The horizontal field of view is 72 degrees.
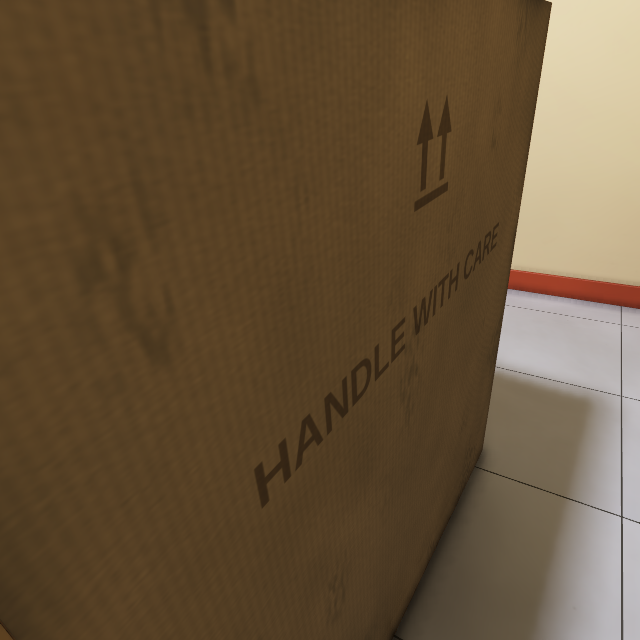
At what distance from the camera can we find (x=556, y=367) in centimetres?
127.1

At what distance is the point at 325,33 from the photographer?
0.232m

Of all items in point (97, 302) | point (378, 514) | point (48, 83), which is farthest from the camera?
point (378, 514)

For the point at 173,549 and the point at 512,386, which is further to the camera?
the point at 512,386

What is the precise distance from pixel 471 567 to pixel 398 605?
0.610 ft

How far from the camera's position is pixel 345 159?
275 millimetres

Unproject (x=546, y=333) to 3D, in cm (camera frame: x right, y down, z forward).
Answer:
(73.3, 4.4, 142.8)

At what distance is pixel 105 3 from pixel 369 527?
0.485 metres

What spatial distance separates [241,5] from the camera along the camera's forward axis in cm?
18.4

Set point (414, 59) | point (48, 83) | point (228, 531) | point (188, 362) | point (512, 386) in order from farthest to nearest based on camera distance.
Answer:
point (512, 386)
point (414, 59)
point (228, 531)
point (188, 362)
point (48, 83)

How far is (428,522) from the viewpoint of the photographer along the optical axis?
720 millimetres

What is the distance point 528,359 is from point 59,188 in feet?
4.514

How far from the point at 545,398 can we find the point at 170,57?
122.8 cm

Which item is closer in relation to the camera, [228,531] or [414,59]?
[228,531]

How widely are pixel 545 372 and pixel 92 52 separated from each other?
134.3cm

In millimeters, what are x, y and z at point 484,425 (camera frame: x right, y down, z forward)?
(359, 230, 962)

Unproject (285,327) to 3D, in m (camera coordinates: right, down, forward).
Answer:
(-0.021, 0.004, 0.264)

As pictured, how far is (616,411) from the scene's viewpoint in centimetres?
110.1

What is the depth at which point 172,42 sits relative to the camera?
0.163 meters

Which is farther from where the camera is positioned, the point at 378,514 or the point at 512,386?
the point at 512,386

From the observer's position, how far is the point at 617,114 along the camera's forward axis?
131.9 centimetres

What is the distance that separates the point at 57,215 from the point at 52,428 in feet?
0.248

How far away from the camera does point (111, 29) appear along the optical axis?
0.144 meters
